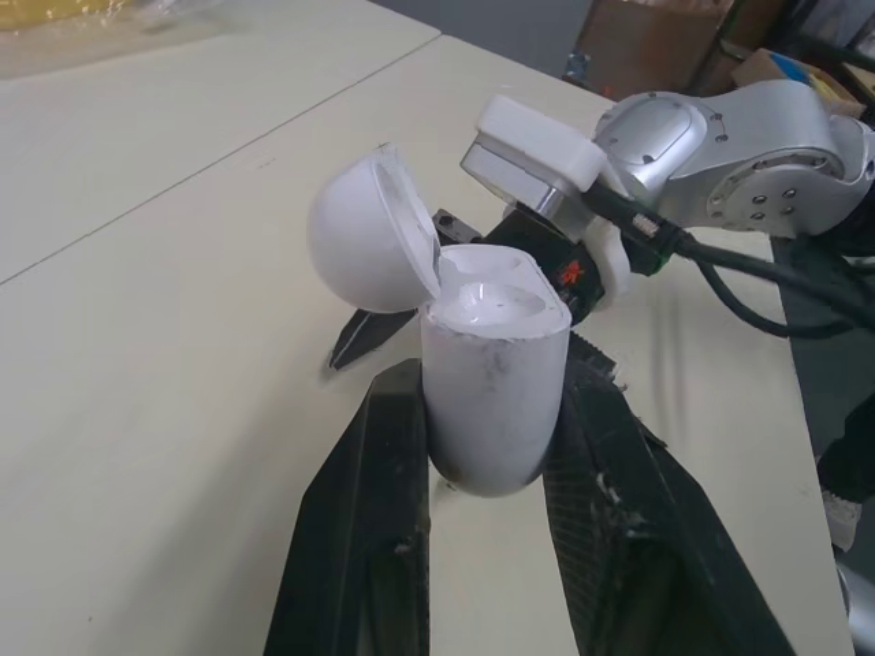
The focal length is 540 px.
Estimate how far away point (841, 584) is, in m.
0.233
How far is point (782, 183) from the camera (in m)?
0.225
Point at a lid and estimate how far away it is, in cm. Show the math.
Position in the image: (372, 235)
Opposite edges: (339, 175), (406, 309)
Size in pixels = √((406 - 339)² + (309 - 175)²) = 150 px
Actual size ≈ 2.0 cm
Depth = focal length · actual size / size in pixels = 540 · 2.0 / 150 = 7.2 cm
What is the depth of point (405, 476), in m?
0.063
